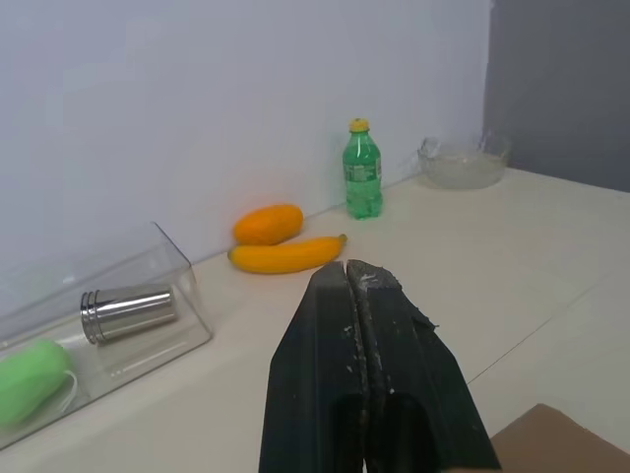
> Can you tell me whether the metal cup @ (128, 310) or the green ball @ (25, 380) is closer to the camera?
the green ball
> Which sits further from the lens, the spot at pixel (87, 386) or the spot at pixel (453, 134)?
the spot at pixel (453, 134)
> Along the viewing direction, how far away is the spot at pixel (151, 390)?
about 391 millimetres
